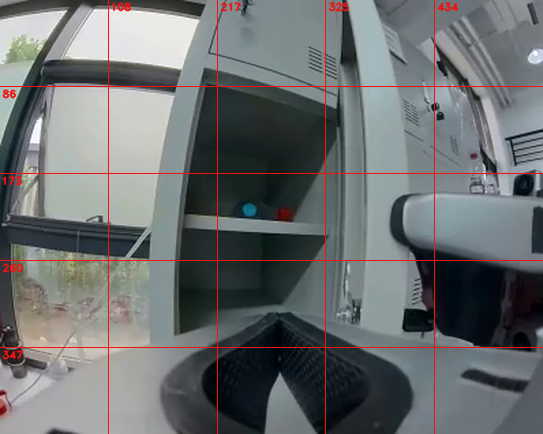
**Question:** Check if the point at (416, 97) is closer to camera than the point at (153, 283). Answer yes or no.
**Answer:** no

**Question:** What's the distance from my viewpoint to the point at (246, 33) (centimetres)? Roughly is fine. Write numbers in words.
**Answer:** twenty-eight centimetres

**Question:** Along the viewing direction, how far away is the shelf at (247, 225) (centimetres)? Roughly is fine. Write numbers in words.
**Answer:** twenty-nine centimetres

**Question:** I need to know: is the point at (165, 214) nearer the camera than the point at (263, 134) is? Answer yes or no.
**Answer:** yes

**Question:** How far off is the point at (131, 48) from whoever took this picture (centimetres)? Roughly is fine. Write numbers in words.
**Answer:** eighty-four centimetres

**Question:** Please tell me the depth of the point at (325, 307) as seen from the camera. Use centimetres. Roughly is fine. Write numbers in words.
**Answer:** thirty-seven centimetres

